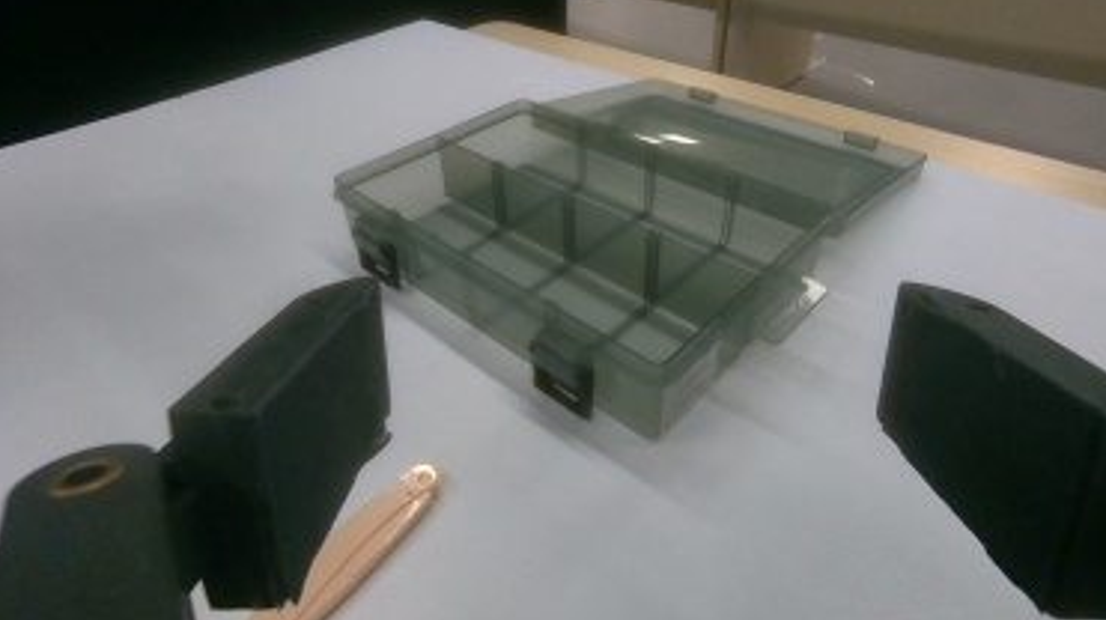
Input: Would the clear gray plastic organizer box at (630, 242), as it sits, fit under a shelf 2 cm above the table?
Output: no
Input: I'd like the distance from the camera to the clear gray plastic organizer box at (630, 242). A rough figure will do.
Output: 28 cm
